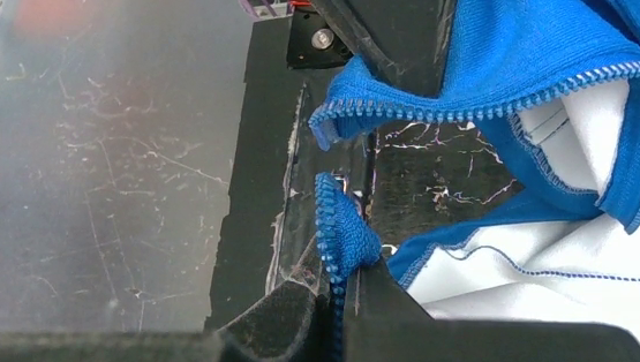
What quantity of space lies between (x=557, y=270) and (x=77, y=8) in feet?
1.90

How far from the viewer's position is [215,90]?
0.47m

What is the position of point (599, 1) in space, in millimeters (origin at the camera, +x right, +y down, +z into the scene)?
(83, -54, 141)

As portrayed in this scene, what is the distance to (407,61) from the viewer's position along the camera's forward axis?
5.09 inches

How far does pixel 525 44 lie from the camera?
12.8 cm

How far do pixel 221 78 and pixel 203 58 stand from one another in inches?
1.41

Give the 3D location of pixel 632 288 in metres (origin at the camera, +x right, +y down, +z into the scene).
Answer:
(0.164, 0.057, 0.245)

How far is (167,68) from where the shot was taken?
0.51m

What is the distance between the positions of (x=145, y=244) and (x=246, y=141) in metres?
0.12

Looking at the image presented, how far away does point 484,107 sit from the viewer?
120mm

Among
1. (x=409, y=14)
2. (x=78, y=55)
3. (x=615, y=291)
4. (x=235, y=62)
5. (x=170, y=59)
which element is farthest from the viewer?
(x=78, y=55)

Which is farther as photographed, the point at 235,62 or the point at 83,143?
the point at 83,143

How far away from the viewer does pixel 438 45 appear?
12.9 cm

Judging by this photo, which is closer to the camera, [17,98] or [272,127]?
[272,127]

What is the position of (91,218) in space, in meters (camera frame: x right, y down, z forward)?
(-0.210, 0.035, 0.485)

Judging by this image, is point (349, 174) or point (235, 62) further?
point (235, 62)

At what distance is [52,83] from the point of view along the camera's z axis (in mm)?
572

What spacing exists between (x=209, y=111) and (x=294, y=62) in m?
0.09

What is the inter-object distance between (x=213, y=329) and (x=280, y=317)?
13.11 inches

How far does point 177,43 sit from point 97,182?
15.6 centimetres

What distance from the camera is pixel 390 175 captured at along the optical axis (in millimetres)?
378

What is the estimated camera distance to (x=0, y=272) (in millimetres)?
509

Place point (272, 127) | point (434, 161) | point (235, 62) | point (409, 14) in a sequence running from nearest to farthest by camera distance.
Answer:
1. point (409, 14)
2. point (434, 161)
3. point (272, 127)
4. point (235, 62)
